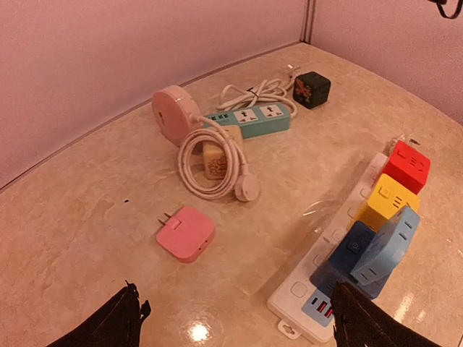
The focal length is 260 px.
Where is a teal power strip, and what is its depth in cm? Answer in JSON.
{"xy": [262, 119], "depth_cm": 42.6}
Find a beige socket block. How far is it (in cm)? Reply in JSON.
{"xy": [214, 158], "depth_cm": 34.3}
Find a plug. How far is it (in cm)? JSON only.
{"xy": [187, 233], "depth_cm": 30.3}
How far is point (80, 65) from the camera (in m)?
0.398
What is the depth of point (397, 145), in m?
0.298
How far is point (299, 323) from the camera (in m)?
0.218
